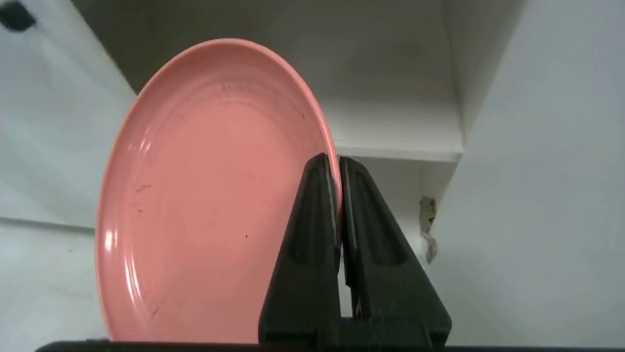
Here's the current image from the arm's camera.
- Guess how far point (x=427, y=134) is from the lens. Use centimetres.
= 37.5
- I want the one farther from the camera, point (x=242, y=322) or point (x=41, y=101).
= point (x=41, y=101)
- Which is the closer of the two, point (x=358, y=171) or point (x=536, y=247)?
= point (x=358, y=171)
